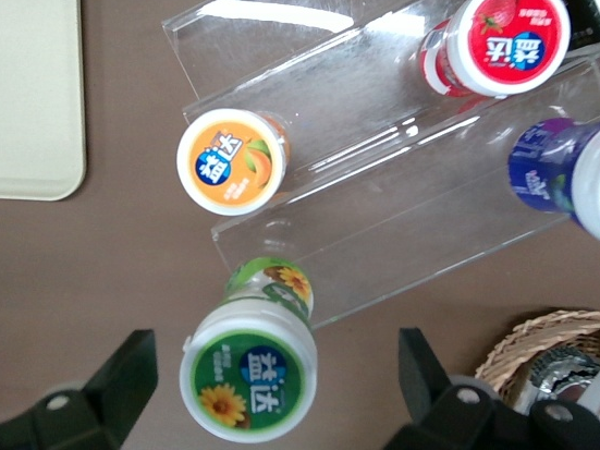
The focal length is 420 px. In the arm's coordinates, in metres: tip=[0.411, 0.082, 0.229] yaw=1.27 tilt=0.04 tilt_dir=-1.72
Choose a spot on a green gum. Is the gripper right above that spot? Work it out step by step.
Green gum: at (250, 376)
Where the gripper would land: (284, 320)
Offset right in the image: about -0.014 m
Offset up in the image: about -0.020 m
Image right, in the arm's axes = (cos(yaw), sin(yaw)) = (cos(1.27), sin(1.27)) = (0.296, 0.955)
Image up, in the arm's axes = (-sin(yaw), cos(yaw)) = (-0.955, 0.296)
Move = offset right * image right + offset up * image up = -0.014 * (0.296, 0.955) + (-0.020) * (-0.955, 0.296) = (0.015, -0.019) m
Goal = tip + move = (0.411, 0.082) + (0.015, -0.019) = (0.426, 0.063) m
Length of the move = sqrt(0.015^2 + (-0.019)^2) = 0.024 m
Lined up (within 0.02 m)? 0.024 >= 0.02, so no
